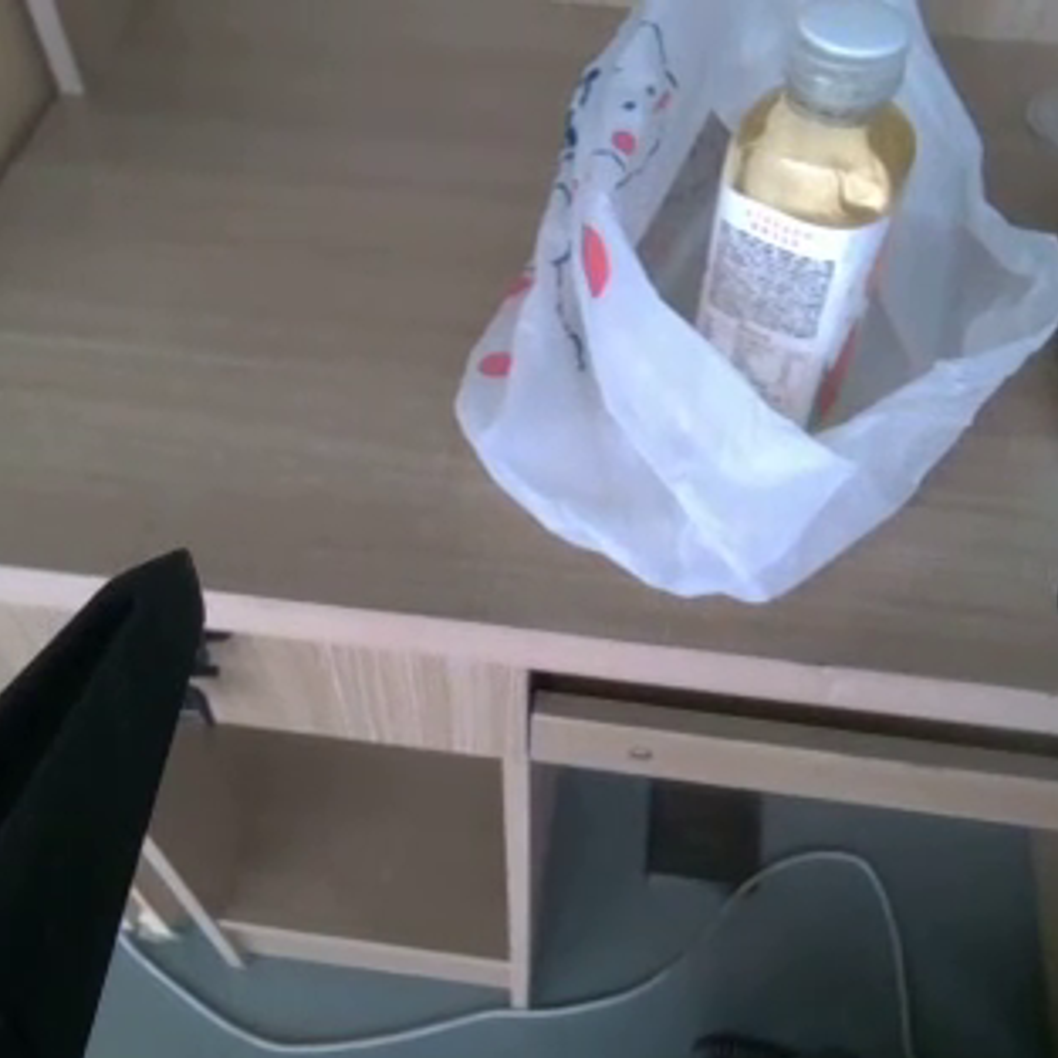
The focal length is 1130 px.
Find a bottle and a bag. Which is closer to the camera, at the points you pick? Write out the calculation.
Bottle: pixel (819, 153), depth ≈ 36.2 cm
Bag: pixel (627, 434), depth ≈ 40.7 cm
Compare the depths: 36.2 < 40.7
Answer: bottle
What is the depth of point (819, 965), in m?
1.023
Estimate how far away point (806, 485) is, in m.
0.366
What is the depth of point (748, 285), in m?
0.404
